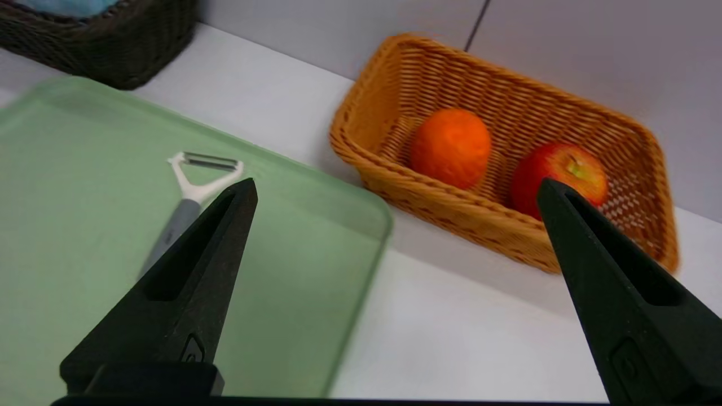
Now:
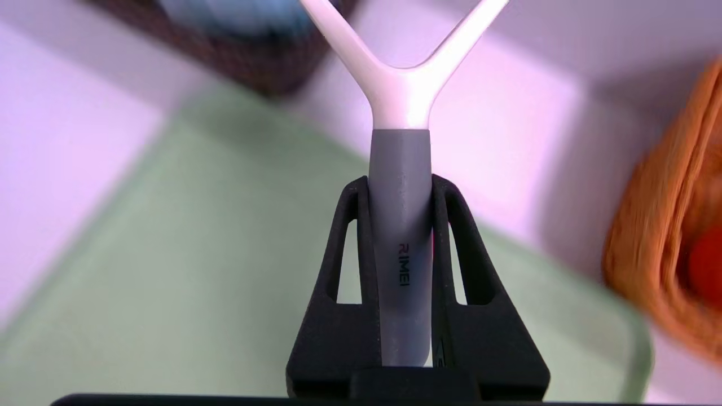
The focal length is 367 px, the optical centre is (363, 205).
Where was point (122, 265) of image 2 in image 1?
out of view
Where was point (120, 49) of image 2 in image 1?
out of view
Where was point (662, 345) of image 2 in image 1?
[409, 225]
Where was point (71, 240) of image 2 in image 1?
out of view
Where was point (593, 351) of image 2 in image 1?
[353, 229]
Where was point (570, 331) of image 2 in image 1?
[336, 217]
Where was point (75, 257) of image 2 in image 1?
out of view
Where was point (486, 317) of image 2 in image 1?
on the gripper
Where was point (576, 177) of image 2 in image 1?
hidden
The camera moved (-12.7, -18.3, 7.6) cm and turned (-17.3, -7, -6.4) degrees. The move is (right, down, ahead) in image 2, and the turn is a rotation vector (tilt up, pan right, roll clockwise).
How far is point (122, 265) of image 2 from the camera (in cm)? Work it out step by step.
Match in image 1: out of view, so can't triangulate
Depth ≈ 24.2 cm
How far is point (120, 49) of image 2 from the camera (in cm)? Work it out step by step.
Match in image 1: out of view, so can't triangulate
Depth ≈ 28.6 cm
